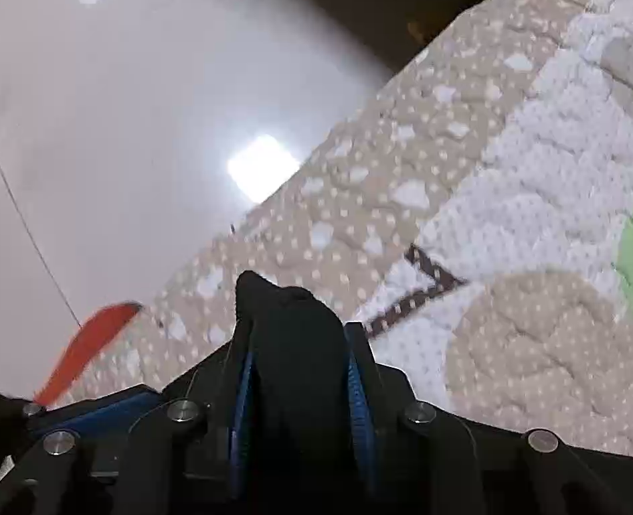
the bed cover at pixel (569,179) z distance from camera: 144 mm.
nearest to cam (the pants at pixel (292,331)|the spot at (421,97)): The pants at pixel (292,331).
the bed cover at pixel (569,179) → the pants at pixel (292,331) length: 125 mm.
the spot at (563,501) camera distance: 52 mm.
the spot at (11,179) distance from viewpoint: 561 mm.
